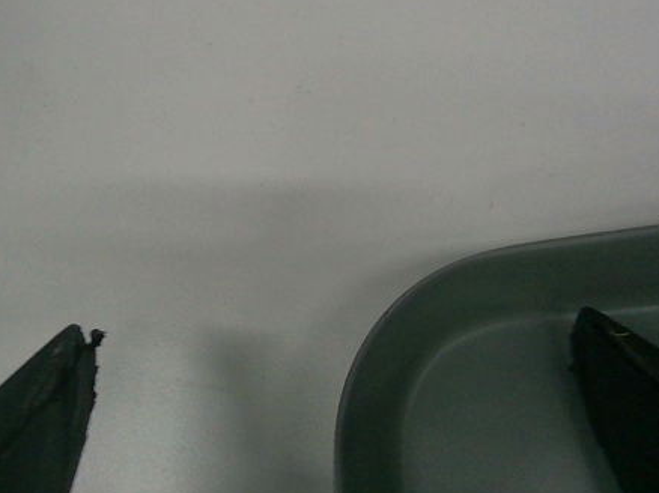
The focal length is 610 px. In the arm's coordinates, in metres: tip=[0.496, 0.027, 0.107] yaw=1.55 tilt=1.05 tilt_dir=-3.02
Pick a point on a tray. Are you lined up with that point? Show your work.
Tray: pixel (486, 385)
Where the gripper would land if lowered straight down: (341, 365)
Offset right in the picture ≈ 0.025 m
Offset up in the picture ≈ -0.007 m
Picture right, in the arm's axes = (cos(yaw), sin(yaw)) = (cos(1.55), sin(1.55)) = (0.021, 1.000)
Picture up, in the arm's axes = (-sin(yaw), cos(yaw)) = (-1.000, 0.021)
Move = offset right * picture right + offset up * picture up = 0.025 * (0.021, 1.000) + (-0.007) * (-1.000, 0.021) = (0.008, 0.025) m
New position = tip + move = (0.496, 0.027) + (0.008, 0.025) = (0.504, 0.052) m
Distance to move = sqrt(0.008^2 + 0.025^2) = 0.026 m
Lined up (within 0.02 m)? 0.026 >= 0.02, so no
